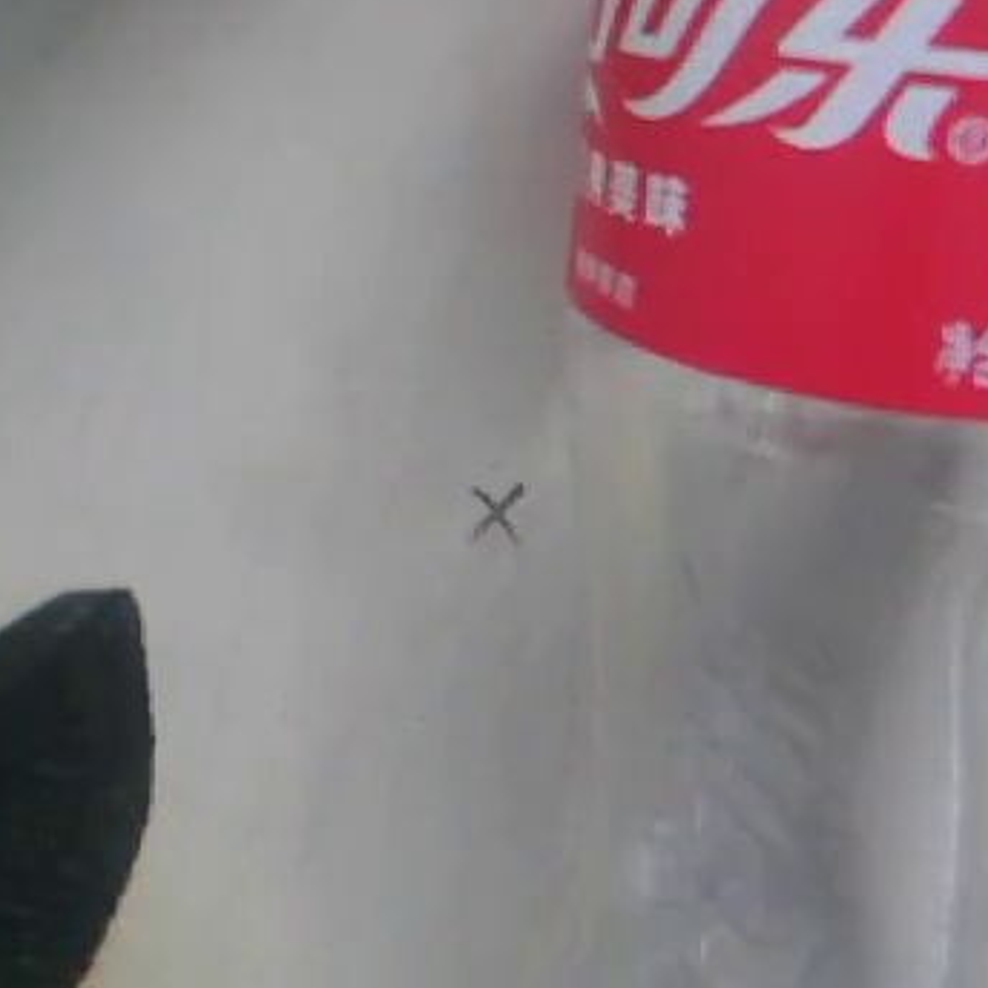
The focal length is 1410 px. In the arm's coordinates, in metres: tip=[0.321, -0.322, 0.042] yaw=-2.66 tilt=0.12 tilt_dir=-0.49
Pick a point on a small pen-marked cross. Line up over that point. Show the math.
Small pen-marked cross: pixel (498, 515)
Where the gripper would land: (693, 466)
Error right in the image ≈ -0.024 m
Error up in the image ≈ -0.008 m
Image right, in the arm's axes = (cos(yaw), sin(yaw)) = (cos(-2.66), sin(-2.66)) = (-0.886, -0.463)
Image up, in the arm's axes = (-sin(yaw), cos(yaw)) = (0.463, -0.886)
Move = error right × image right + error up × image up = -0.024 × (-0.886, -0.463) + (-0.008) × (0.463, -0.886) = (0.018, 0.018) m
Goal = tip + move = (0.321, -0.322) + (0.018, 0.018) = (0.339, -0.304) m
Length of the move = √(0.018² + 0.018²) = 0.025 m
Lined up before moving (within 0.02 m)? 0.025 ≥ 0.02, so no
